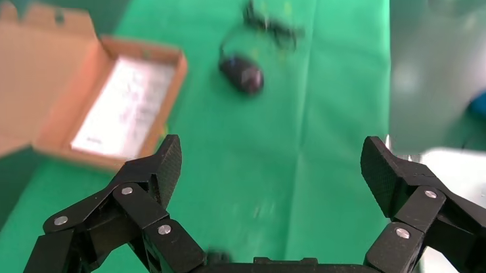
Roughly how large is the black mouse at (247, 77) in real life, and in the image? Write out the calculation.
Actual size ≈ 8.4 cm
Opposite edges: (228, 56), (259, 91)
Size in the image = √((259 - 228)² + (91 - 56)²) = 47 px
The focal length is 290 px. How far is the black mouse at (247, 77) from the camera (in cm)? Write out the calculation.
Depth = focal length · actual size / size in the image = 290 · 8.4 / 47 = 51.8 cm
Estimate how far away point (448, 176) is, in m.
0.43
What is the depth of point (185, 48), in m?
0.55
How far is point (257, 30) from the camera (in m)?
0.56
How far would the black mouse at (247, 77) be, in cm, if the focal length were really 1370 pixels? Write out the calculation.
Depth = focal length · actual size / size in the image = 1370 · 8.4 / 47 = 244.9 cm
